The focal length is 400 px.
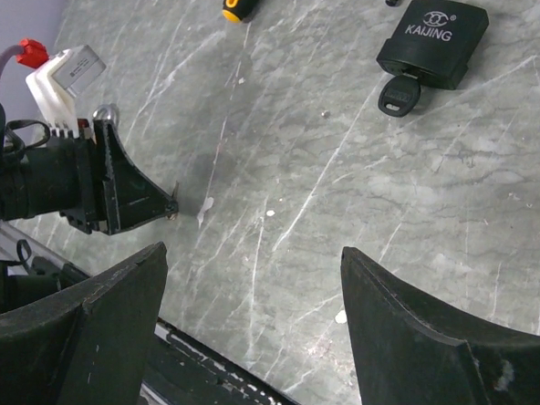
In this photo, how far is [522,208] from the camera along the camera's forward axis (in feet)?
0.755

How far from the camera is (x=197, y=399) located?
36.0 cm

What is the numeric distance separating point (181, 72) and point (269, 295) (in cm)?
28.1

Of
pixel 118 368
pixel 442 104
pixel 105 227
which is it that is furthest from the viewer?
pixel 105 227

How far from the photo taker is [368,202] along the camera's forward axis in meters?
0.290

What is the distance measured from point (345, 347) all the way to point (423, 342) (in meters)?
0.228

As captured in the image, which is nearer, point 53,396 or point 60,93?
point 53,396

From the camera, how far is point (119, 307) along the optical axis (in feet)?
0.334

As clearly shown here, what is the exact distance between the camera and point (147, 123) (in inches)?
19.09

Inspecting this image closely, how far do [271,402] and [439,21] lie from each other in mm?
300

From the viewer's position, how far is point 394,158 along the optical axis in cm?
28.3

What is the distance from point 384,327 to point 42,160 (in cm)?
31.1

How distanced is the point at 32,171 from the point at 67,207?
1.74 inches

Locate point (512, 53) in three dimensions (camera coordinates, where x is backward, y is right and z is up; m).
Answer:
(-0.247, 0.152, 0.093)

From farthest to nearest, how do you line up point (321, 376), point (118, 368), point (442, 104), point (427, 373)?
1. point (321, 376)
2. point (442, 104)
3. point (118, 368)
4. point (427, 373)

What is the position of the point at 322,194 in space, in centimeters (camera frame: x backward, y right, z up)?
(-31.5, 4.2, 0.6)

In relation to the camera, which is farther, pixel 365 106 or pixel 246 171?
pixel 246 171

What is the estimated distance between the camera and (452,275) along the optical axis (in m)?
0.247

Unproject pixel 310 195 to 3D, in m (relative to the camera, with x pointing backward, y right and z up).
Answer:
(-0.322, 0.033, 0.006)

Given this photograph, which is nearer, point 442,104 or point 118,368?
point 118,368

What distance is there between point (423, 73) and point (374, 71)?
0.055 meters

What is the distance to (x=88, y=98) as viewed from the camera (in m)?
0.595

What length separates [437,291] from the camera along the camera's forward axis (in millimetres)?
251
